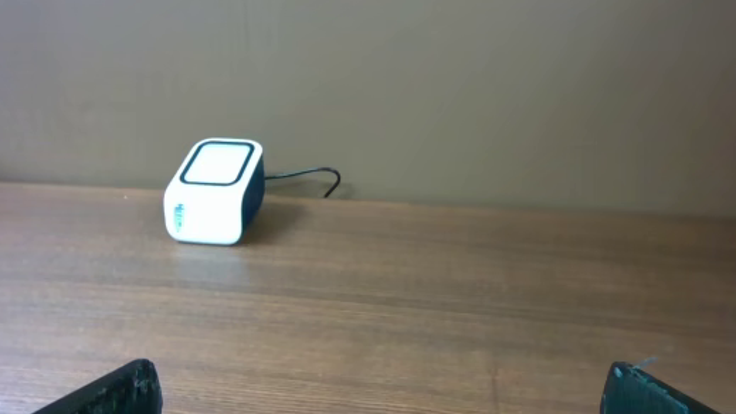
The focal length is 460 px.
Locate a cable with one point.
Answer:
[336,175]

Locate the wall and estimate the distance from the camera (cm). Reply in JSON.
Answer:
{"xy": [499, 74], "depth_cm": 55.4}

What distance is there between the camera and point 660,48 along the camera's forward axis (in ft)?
1.706

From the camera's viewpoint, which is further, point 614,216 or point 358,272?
point 614,216

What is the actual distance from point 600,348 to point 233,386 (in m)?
0.293

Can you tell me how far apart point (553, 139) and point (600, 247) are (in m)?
0.148

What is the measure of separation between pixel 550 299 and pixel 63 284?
0.470 m

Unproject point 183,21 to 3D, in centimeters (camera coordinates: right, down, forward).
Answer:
(-22.6, -22.7, 57.3)

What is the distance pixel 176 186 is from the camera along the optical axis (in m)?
0.516

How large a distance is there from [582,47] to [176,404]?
54.4 cm

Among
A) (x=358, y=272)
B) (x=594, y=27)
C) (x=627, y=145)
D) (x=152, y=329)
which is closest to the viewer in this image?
(x=152, y=329)

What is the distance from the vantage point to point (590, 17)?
51.6 cm

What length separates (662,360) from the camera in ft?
1.173

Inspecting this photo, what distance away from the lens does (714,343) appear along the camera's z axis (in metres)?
0.377

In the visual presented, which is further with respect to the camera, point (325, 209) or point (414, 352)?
point (325, 209)

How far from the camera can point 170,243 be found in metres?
0.527

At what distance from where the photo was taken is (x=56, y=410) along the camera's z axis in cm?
7.1

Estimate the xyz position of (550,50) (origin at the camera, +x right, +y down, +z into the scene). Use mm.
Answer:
(216, -184, 536)

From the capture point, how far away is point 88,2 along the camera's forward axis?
0.576 meters
